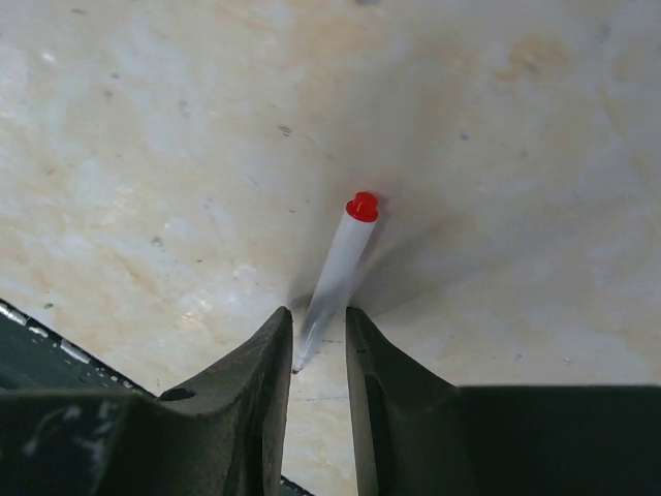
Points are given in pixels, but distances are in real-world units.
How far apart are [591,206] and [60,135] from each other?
0.157 m

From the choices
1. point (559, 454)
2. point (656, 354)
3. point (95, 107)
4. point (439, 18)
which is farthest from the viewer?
point (656, 354)

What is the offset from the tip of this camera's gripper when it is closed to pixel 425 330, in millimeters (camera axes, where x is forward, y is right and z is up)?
(2, 39, -9)

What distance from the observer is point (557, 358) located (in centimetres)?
15.1

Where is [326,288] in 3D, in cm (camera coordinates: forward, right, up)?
(14.0, -0.1, -1.3)

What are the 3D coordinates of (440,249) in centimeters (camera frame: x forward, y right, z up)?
(12.8, 3.5, 0.1)

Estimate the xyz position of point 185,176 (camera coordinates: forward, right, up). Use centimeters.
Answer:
(12.4, -4.5, 2.3)

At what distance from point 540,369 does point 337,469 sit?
0.130 metres

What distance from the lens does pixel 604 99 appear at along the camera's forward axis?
3.78 inches

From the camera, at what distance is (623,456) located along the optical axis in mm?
30

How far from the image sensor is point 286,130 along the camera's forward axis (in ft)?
0.365

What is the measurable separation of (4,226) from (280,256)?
4.08 inches

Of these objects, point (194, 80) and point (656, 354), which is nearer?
point (194, 80)

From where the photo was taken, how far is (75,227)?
0.143 meters

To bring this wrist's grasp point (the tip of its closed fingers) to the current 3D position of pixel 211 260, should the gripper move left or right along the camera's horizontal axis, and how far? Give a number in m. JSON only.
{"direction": "left", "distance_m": 0.039}

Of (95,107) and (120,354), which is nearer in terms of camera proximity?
(95,107)

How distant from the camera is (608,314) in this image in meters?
0.135

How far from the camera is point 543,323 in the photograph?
14.1cm

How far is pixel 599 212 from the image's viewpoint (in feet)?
0.373

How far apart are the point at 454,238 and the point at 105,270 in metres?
0.128

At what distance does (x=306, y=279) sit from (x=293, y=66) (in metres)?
0.070

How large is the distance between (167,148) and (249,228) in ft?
0.113

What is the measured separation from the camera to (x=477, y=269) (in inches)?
5.16

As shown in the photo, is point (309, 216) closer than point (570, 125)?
No

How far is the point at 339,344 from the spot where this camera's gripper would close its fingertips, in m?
0.023

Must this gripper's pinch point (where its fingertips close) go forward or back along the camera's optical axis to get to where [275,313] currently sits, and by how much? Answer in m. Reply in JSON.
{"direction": "back", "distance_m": 0.026}

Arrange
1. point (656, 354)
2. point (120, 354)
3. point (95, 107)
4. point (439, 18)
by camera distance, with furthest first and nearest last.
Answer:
point (120, 354) → point (656, 354) → point (95, 107) → point (439, 18)
